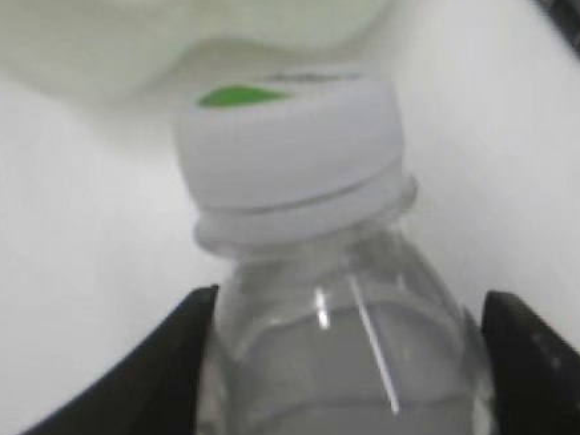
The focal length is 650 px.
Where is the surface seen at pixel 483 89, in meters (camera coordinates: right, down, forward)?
(0.070, -0.046, 0.232)

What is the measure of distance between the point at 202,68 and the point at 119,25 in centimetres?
3.1

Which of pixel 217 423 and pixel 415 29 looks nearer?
pixel 217 423

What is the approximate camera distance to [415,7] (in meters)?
0.235

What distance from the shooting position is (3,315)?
224 millimetres

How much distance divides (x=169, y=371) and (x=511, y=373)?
1.95 inches

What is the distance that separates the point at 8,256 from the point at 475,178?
0.526 feet

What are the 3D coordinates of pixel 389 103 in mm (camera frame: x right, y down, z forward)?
(35, -41, 229)

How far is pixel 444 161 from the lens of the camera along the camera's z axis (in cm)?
22.9

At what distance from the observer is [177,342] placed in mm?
99

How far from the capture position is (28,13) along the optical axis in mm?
222

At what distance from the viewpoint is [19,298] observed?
0.225 metres

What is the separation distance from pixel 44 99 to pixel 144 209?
0.052 metres

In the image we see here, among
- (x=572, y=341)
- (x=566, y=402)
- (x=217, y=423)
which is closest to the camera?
(x=566, y=402)

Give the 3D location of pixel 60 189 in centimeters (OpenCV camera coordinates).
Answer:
(-7.7, -1.0, 22.9)

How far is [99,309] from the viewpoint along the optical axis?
0.224m

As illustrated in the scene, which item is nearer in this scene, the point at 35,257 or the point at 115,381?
the point at 115,381

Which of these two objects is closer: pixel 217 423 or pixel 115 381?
pixel 115 381

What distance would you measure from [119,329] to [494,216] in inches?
5.21

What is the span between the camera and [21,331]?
224 mm

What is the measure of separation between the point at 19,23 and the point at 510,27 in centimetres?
17.1

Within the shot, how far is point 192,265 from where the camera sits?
225mm

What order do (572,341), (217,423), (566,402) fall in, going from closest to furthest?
(566,402) → (217,423) → (572,341)
